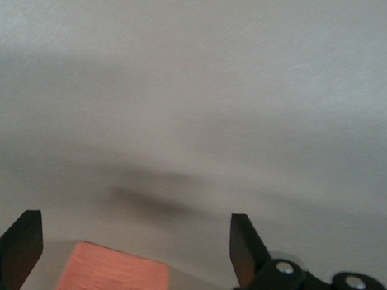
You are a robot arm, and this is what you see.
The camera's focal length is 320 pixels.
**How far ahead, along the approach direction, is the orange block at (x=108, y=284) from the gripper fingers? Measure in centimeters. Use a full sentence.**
In the pointing direction, the distance still to close between the jaws and the orange block at (x=108, y=284) is 1.8 cm.

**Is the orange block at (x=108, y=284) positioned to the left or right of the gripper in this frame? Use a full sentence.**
Compared with the jaws, the orange block at (x=108, y=284) is off to the left.

